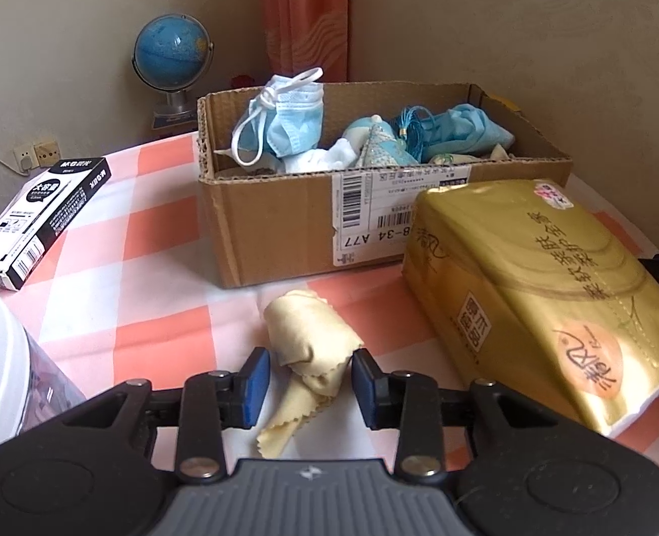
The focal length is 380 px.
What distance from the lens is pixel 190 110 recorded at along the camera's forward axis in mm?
921

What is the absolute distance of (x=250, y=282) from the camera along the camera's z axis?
0.651 ft

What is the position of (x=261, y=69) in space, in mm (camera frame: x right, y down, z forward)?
(-209, -629, 1057)

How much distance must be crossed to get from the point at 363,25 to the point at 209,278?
27.03 inches

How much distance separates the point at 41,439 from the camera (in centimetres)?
5.4

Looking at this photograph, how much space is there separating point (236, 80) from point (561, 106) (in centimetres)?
97.3

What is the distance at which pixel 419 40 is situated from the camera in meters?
0.514

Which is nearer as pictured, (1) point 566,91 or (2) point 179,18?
(1) point 566,91

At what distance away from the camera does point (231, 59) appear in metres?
1.002

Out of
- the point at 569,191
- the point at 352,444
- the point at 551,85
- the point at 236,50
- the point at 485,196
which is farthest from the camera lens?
the point at 236,50

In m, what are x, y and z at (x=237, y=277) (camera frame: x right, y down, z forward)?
(-0.049, 0.005, 0.195)

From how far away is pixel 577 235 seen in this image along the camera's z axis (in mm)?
148

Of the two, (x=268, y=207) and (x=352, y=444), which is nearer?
(x=352, y=444)

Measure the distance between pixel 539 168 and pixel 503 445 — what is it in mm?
183

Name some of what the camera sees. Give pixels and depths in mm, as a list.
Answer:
- globe [171, 49]: 755 mm
- black-and-white carton [39, 222]: 223 mm
- crumpled cream cloth [308, 357]: 136 mm
- gold tissue pack [541, 296]: 121 mm
- cardboard box [273, 226]: 176 mm

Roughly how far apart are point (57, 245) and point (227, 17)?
0.995m

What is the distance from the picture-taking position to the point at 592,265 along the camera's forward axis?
133 millimetres

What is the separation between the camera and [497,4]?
1.118ft
